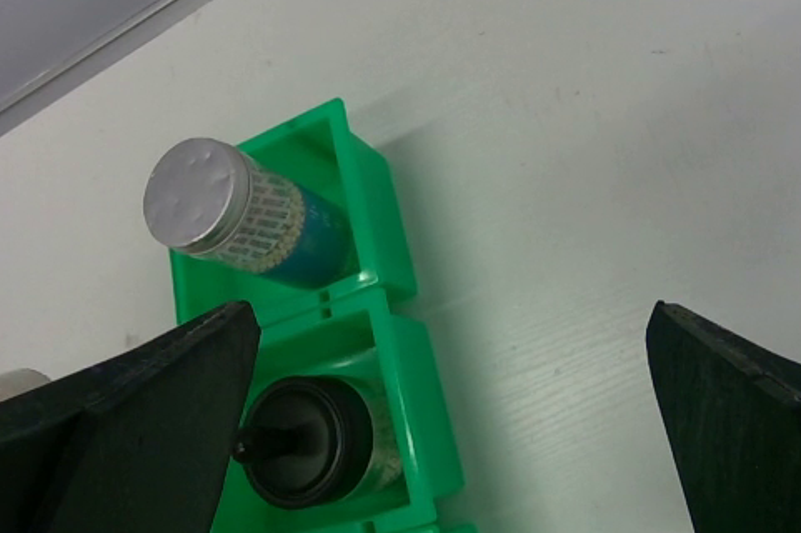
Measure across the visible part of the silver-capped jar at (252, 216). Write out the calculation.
Physical size ≈ 5.4 cm
Edge pixels: (237, 267), (266, 170)
Apparent size = sqrt((266 - 237)^2 + (267 - 170)^2) = 101 px
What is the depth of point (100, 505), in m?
0.085
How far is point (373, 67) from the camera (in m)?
0.485
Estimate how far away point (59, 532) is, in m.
0.076
